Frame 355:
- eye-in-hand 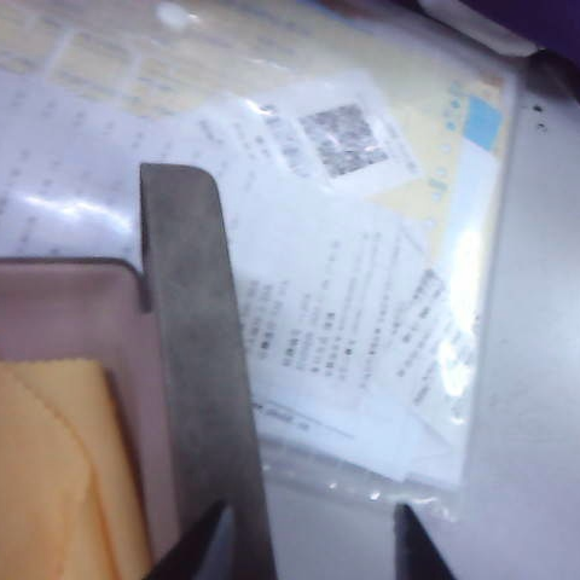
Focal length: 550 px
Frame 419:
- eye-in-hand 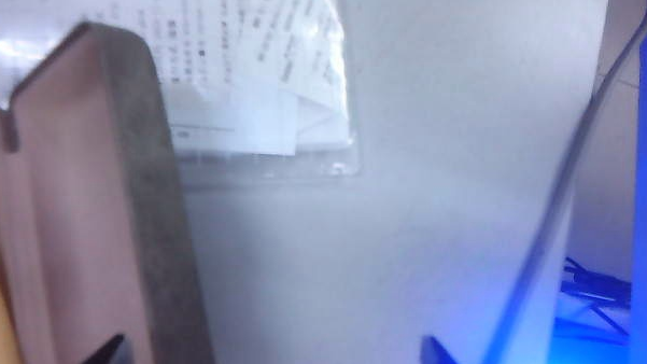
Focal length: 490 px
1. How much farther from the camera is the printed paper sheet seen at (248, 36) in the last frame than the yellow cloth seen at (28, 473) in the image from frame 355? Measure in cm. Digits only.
3.1
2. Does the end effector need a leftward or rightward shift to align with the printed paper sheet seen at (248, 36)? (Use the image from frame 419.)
left
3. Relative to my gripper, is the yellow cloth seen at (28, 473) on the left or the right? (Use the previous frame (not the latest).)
left
